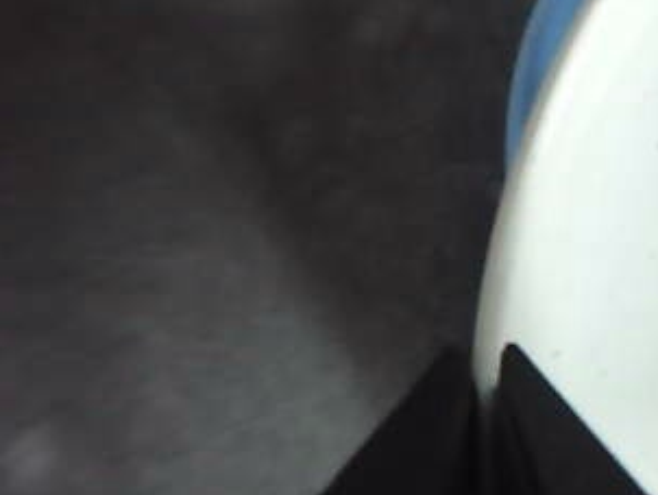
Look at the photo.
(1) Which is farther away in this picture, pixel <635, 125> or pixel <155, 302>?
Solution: pixel <155, 302>
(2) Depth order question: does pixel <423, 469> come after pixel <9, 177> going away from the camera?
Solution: No.
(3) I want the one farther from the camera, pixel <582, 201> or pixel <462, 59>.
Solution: pixel <462, 59>
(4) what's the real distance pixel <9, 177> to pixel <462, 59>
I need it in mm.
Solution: 118
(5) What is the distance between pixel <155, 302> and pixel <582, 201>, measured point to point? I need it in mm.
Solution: 134
